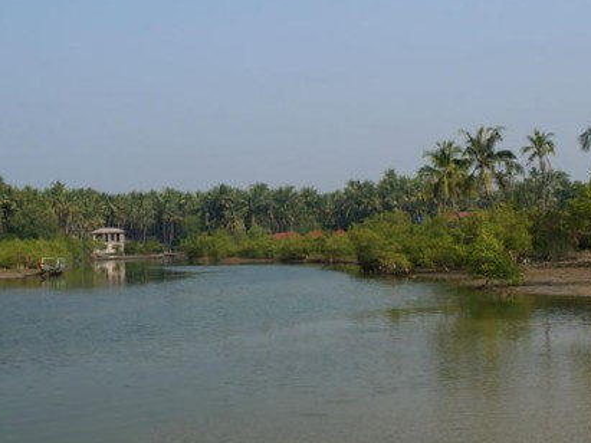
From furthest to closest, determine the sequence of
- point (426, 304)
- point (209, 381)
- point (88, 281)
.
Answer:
point (88, 281) > point (426, 304) > point (209, 381)

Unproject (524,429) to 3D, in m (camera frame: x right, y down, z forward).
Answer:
(3.93, 3.58, 14.33)

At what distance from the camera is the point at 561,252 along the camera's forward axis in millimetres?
55860

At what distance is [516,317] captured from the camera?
32.0m

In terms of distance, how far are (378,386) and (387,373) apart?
1.72 m

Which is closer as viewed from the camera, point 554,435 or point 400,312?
point 554,435

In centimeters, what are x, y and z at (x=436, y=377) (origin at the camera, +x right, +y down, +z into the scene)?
(335, 372, 1971)

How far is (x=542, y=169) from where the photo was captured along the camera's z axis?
66.5 m

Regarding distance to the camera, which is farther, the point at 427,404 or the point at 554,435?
the point at 427,404

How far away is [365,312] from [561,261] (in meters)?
24.2

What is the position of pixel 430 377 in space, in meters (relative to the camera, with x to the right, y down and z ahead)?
(3.21, 3.72, 19.74)

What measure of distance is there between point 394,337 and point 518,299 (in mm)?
13753

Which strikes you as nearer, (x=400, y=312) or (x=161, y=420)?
(x=161, y=420)

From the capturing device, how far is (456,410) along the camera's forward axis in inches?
633

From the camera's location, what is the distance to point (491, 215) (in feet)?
190

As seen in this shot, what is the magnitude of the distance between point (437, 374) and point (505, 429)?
568 cm

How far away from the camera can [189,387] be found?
63.5 ft

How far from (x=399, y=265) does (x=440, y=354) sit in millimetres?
43702

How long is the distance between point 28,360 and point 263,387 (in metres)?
8.95

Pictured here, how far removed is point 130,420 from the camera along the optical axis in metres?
15.9

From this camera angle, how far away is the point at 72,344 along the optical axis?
91.9ft

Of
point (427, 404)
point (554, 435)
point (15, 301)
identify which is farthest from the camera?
point (15, 301)

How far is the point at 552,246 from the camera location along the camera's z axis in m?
55.8
